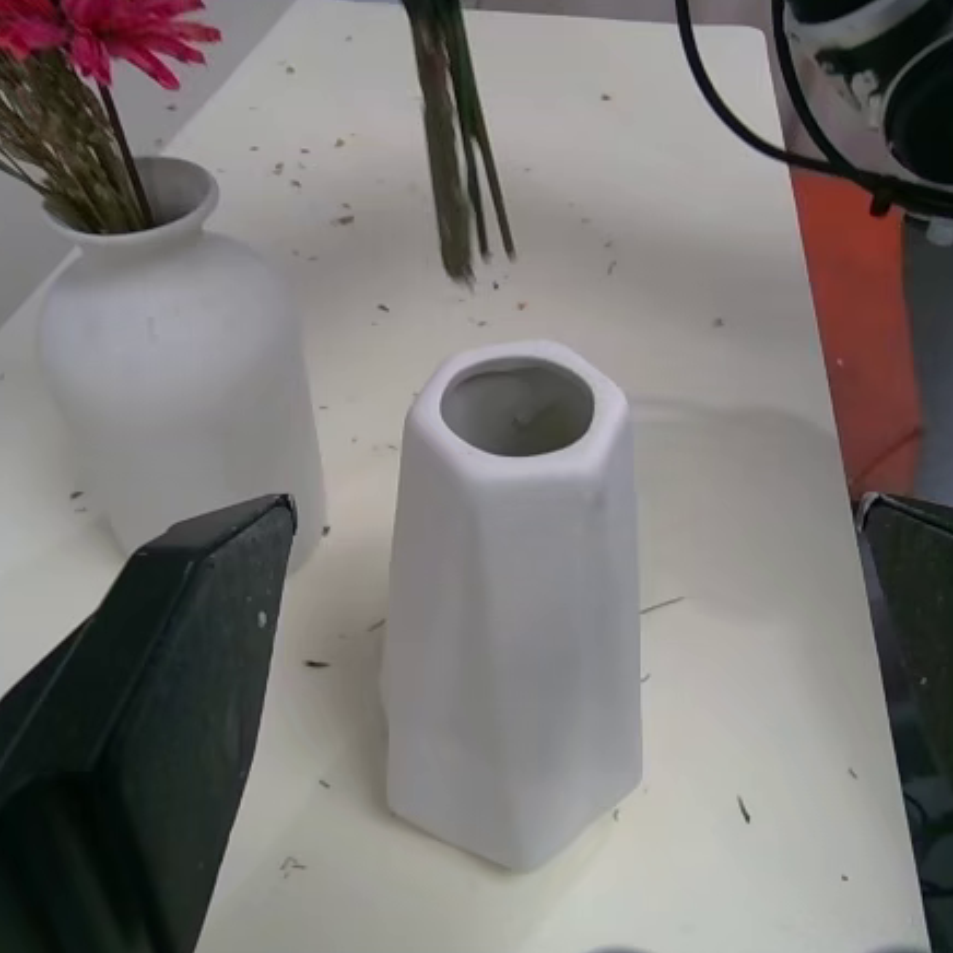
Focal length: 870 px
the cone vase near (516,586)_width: 5.4 cm
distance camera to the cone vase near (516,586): 16.4 cm
